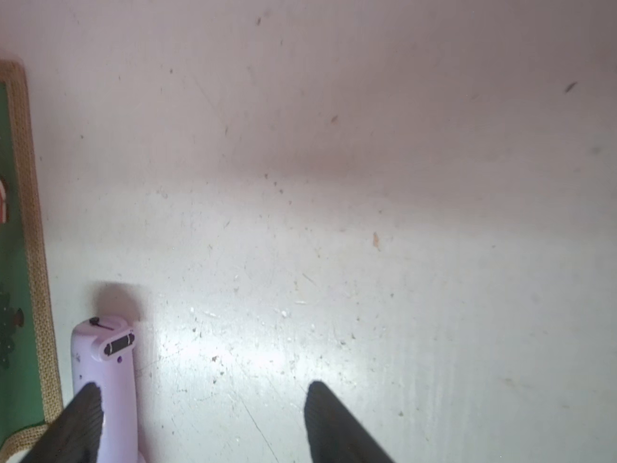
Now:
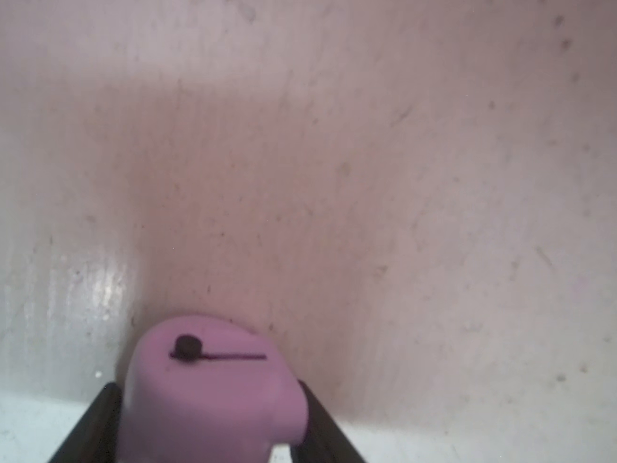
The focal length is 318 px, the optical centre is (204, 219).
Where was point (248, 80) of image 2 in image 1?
[165, 218]
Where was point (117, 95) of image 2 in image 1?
[123, 228]
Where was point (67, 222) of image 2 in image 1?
[110, 276]
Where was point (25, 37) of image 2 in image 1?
[94, 213]
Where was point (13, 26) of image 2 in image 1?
[91, 211]
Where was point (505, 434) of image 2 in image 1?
[317, 372]
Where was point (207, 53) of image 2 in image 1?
[150, 211]
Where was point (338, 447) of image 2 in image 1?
on the gripper
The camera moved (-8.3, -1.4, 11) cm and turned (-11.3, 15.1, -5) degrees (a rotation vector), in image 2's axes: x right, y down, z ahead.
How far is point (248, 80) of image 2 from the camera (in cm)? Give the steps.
Match in image 1: (165, 218)
Lens distortion: small, but non-square pixels can throw off triangulation
Depth by eye ≈ 7.1 cm
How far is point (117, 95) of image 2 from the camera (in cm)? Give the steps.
Match in image 1: (123, 228)
Lens distortion: small, but non-square pixels can throw off triangulation
Depth by eye ≈ 7.3 cm
